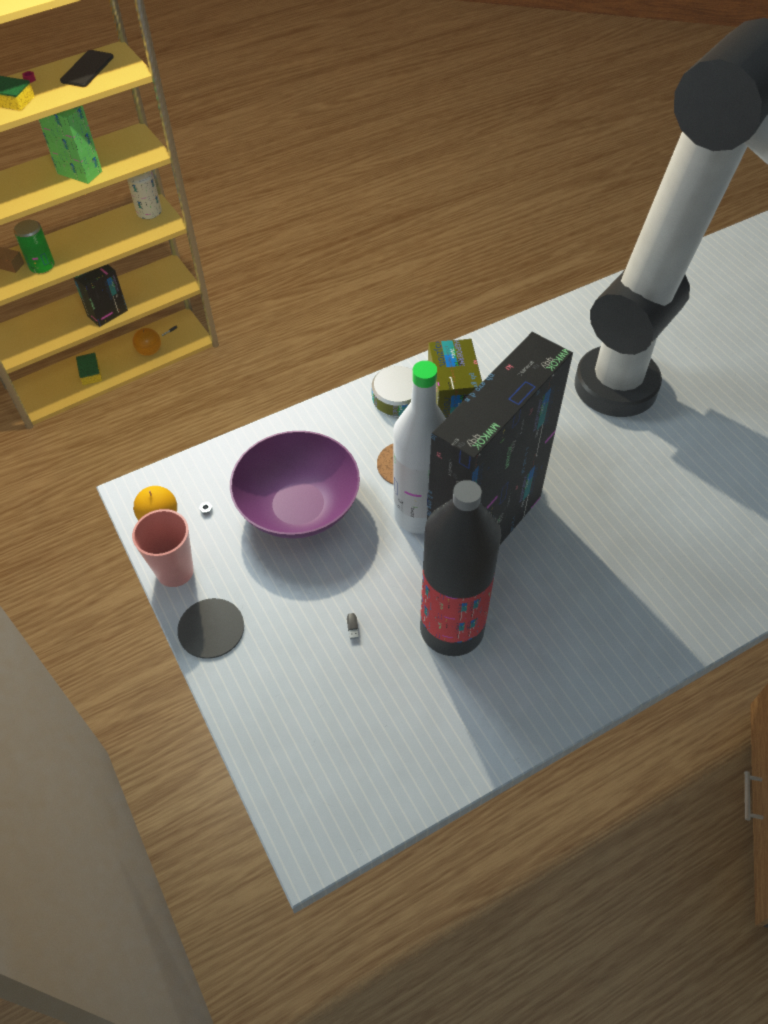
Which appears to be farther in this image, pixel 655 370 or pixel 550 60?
pixel 550 60

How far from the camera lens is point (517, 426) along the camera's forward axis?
3.523 ft

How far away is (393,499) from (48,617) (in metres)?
1.253

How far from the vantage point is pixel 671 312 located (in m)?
1.302

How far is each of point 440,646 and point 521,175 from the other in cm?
252.8

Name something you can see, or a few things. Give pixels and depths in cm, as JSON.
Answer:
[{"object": "plug", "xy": [352, 626], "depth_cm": 121.6}, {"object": "can", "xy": [392, 390], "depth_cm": 142.9}]

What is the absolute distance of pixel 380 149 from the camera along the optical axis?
11.000 feet

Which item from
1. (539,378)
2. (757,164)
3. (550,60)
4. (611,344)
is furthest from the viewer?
(550,60)

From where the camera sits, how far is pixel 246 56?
147.22 inches

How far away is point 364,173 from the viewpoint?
326.9 centimetres

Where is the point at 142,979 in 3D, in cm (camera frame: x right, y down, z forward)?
(-32.8, 63.5, 122.4)

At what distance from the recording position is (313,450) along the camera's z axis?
4.466 ft

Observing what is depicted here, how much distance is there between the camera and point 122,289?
8.491 feet

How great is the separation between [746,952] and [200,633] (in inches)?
52.17

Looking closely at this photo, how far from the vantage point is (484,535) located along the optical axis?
100.2 centimetres

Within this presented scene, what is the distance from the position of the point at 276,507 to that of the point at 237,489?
0.066m

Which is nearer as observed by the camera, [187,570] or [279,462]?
[187,570]

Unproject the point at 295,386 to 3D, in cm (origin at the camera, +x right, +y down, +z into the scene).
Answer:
(-26.2, -37.2, 266.9)
